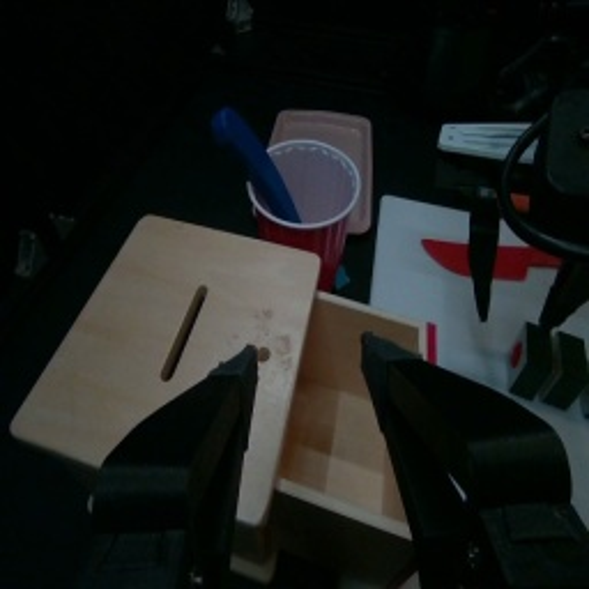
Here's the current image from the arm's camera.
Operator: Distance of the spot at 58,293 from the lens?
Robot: 35.1 cm
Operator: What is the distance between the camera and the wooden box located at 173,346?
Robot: 20.6 cm
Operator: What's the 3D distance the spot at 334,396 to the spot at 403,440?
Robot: 17.3 cm
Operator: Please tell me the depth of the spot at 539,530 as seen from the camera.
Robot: 6.7 cm
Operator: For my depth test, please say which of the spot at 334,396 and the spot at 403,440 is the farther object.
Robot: the spot at 334,396
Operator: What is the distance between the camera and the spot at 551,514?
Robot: 6.9 cm
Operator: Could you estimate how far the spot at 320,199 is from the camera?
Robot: 33.0 cm
